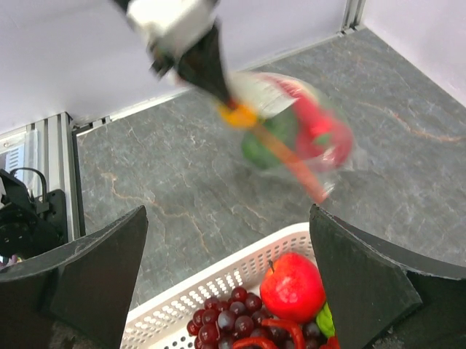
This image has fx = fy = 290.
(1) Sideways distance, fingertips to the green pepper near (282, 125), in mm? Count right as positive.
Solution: 67
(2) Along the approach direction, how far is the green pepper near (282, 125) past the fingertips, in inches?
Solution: 7.8
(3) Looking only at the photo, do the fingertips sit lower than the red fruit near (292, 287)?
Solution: no
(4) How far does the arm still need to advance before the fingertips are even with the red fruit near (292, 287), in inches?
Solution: 1.1
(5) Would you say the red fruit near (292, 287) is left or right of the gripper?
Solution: right
